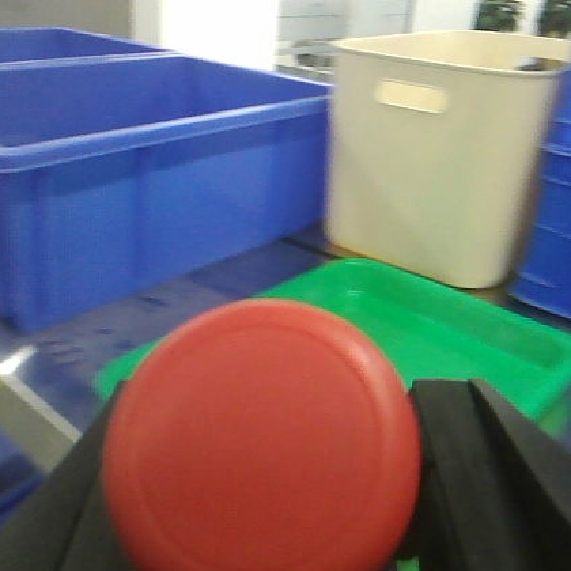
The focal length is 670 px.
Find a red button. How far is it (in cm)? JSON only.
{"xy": [261, 465], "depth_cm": 7.9}
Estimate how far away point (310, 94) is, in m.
0.846
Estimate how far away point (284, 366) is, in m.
0.085
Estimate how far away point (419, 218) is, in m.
0.702
